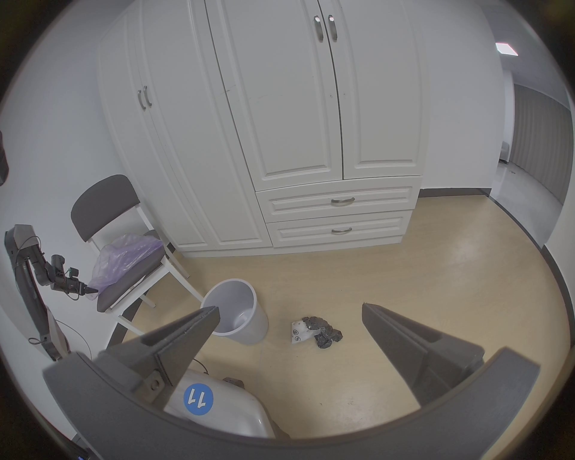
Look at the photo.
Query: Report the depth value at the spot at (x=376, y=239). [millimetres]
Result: Roughly 841 millimetres from the viewpoint.
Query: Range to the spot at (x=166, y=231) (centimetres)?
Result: The camera is 93.3 centimetres from the spot at (x=166, y=231).
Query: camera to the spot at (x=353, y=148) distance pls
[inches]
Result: 21.6 inches, roughly.
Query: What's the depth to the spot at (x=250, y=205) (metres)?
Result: 0.762 metres.
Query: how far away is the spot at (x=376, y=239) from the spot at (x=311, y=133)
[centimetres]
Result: That's roughly 68.0 centimetres.
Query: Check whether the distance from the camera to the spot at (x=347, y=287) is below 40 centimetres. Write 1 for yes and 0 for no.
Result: 0
